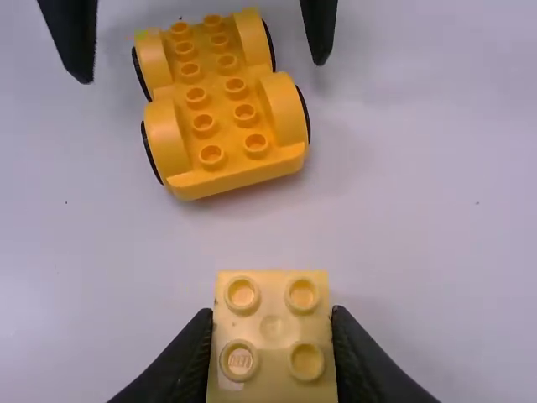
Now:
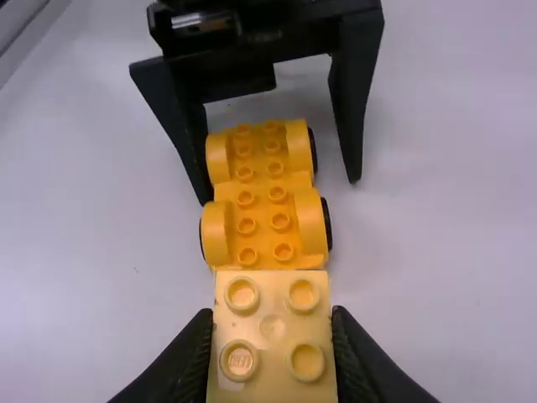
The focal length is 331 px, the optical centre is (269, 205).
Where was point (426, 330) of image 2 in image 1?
[424, 240]
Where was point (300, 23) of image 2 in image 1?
out of view
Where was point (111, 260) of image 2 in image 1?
[28, 189]
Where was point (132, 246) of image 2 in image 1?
[57, 171]
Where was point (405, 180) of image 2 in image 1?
[387, 88]
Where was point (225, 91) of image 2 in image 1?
out of view
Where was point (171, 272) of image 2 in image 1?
[110, 197]
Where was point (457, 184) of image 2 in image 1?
[443, 91]
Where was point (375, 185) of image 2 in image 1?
[354, 95]
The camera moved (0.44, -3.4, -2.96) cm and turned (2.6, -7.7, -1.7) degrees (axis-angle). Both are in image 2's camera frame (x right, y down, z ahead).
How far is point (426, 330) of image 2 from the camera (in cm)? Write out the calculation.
Same point in image 1: (424, 240)
Lens distortion: small
Corrected for the turn = (424, 240) rotated by (-2.6, 7.7, 1.7) degrees = (482, 264)
Disparity in y = 264 - 330 = -66 px
Pixels from centre = 264 - 205 = 59 px
Depth = (focal length * move down - pixels from centre * move ahead) / disparity = (331 * (-3.4) - 59 * (-2.96)) / (-66) = (-1125.4 - (-174.64)) / (-66) = -950.76 / (-66) = 14.4 cm
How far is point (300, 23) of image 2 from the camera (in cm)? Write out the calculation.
Same point in image 1: out of view, so can't triangulate
Depth ≈ 15.4 cm
